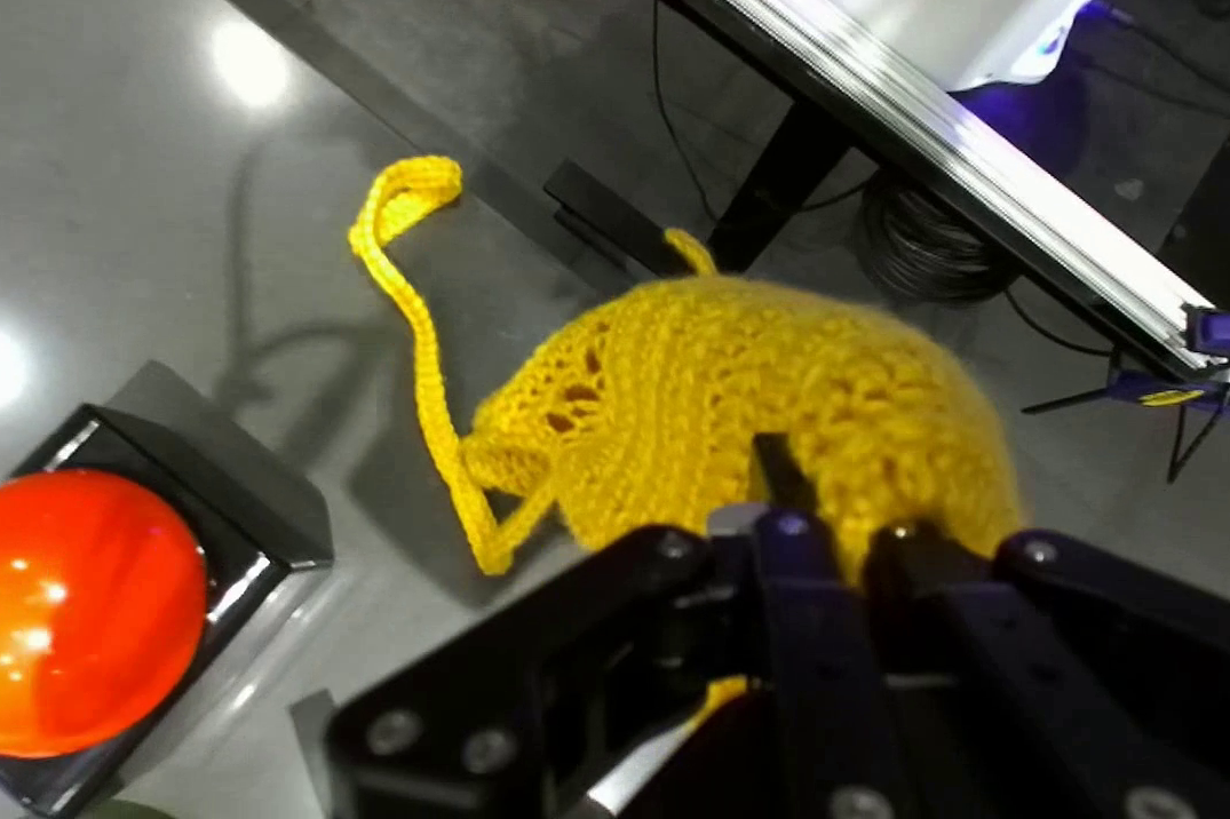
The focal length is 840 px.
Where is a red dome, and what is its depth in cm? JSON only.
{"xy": [63, 563], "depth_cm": 25.1}
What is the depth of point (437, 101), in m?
1.36
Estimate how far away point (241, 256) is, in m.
0.38
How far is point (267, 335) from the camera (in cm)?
37.5
